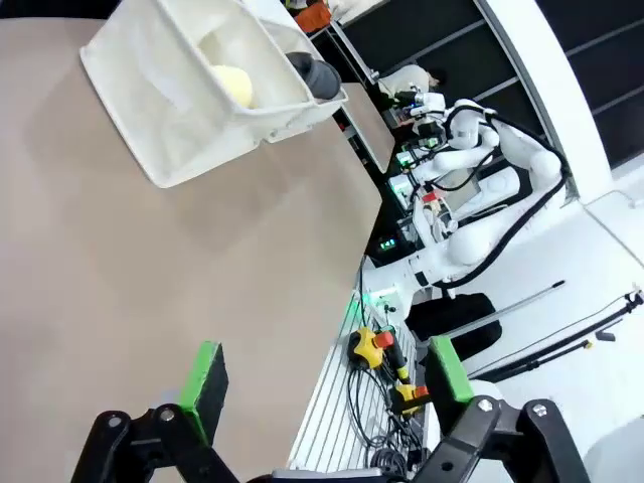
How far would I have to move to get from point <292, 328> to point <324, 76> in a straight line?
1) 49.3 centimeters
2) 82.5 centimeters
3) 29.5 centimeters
1)
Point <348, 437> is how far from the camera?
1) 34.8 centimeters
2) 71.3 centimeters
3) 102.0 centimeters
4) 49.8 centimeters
2)
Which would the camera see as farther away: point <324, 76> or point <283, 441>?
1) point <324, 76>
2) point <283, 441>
1)
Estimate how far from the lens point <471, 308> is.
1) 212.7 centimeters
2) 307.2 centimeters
1)
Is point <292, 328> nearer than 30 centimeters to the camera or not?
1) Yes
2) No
2)
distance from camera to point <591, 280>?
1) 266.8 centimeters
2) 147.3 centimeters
1)
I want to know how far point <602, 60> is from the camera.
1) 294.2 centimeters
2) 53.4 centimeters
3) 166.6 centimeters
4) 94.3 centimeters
1)
